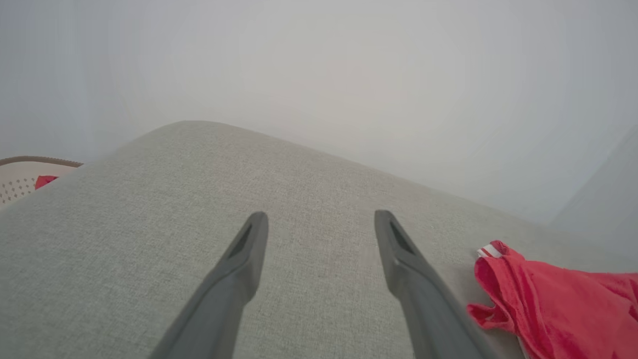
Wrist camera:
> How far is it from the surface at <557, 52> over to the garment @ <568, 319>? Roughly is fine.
58 cm
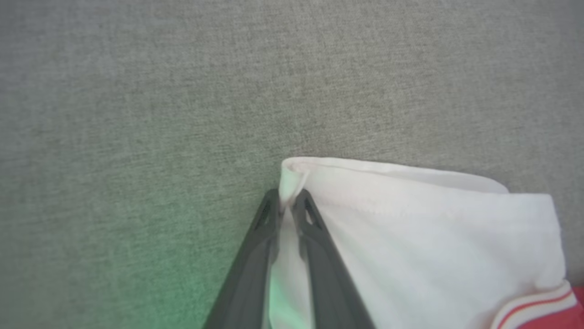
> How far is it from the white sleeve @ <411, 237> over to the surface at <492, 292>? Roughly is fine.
5 cm
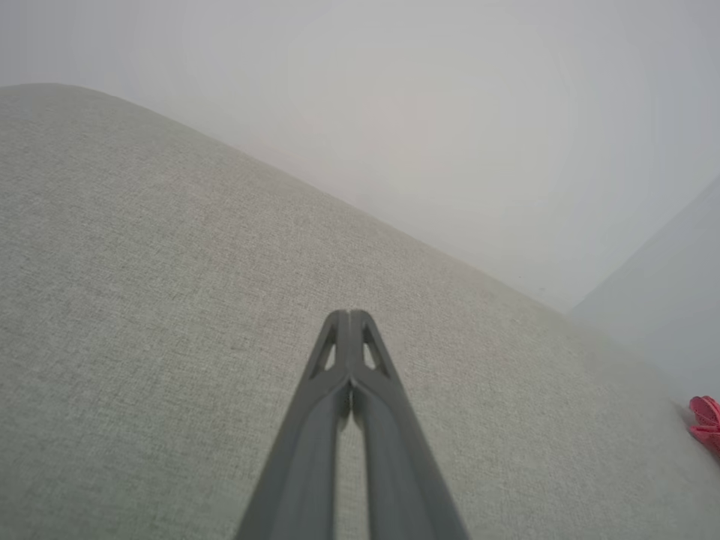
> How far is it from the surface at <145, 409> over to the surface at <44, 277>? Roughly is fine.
9 cm
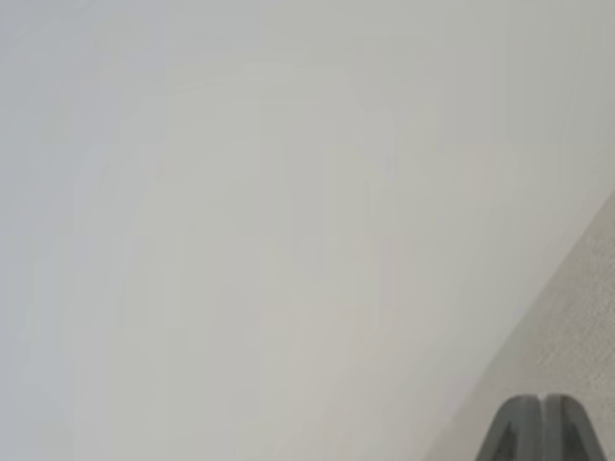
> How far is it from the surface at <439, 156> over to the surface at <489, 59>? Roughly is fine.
9 cm
